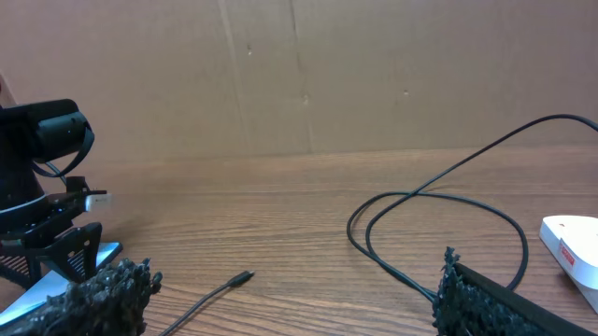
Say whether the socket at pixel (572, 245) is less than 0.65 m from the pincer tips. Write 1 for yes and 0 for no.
1
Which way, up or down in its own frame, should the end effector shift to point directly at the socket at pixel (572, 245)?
down
